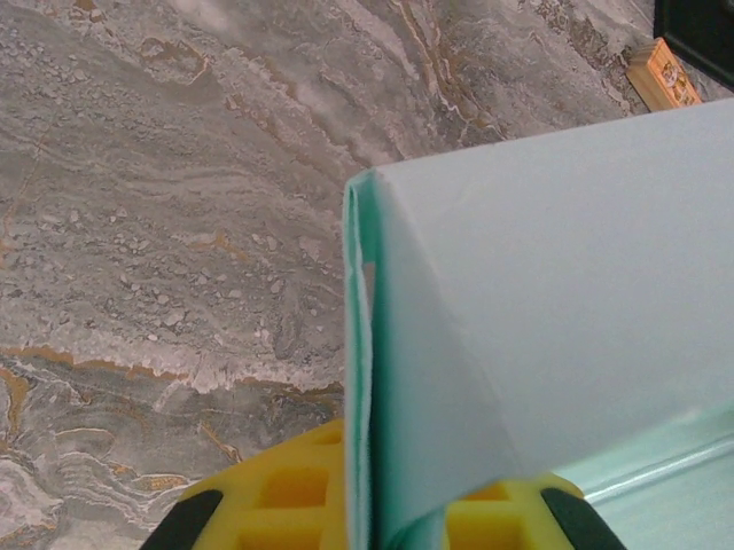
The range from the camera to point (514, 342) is 83mm.
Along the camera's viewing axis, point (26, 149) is 141mm out.
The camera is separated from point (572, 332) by 85mm.
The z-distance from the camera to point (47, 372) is 140mm.
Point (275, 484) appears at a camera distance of 68mm.
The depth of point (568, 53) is 261mm.
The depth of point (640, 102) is 291mm.
